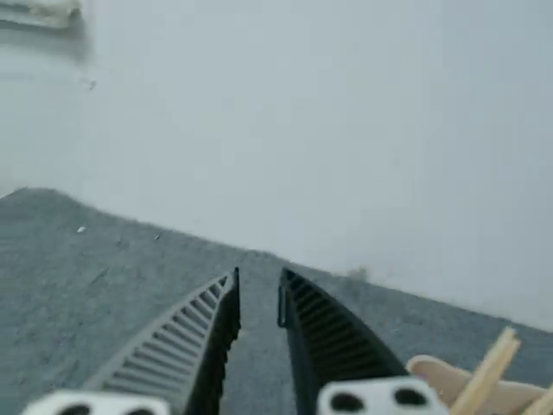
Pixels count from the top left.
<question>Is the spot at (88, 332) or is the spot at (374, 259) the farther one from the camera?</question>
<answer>The spot at (374, 259)</answer>
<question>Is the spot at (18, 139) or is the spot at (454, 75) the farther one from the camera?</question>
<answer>The spot at (18, 139)</answer>
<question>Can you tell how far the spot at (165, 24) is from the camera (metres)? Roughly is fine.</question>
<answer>Roughly 0.43 m</answer>
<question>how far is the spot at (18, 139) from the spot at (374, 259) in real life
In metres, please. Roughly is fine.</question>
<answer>Roughly 0.53 m</answer>
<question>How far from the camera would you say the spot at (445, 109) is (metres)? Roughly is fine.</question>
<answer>Roughly 0.41 m</answer>
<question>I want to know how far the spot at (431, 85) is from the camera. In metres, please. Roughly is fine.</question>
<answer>Roughly 0.40 m</answer>
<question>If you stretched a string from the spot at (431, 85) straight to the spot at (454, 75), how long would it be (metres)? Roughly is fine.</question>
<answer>Roughly 0.02 m</answer>
